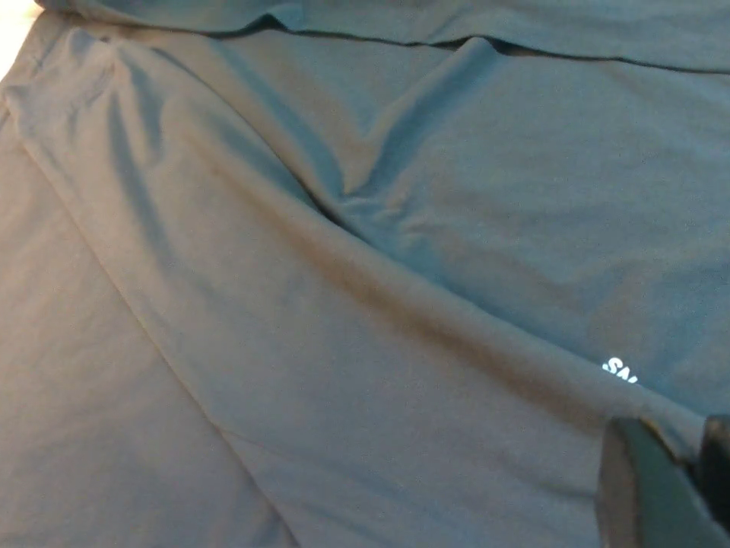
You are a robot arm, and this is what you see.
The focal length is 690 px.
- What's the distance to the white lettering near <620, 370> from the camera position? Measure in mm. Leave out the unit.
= 328
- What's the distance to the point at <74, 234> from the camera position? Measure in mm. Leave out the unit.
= 467
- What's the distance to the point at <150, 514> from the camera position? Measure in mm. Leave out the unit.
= 357
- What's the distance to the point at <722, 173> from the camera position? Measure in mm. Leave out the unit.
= 362
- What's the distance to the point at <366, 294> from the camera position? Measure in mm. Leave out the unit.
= 384
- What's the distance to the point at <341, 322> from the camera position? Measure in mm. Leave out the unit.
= 381
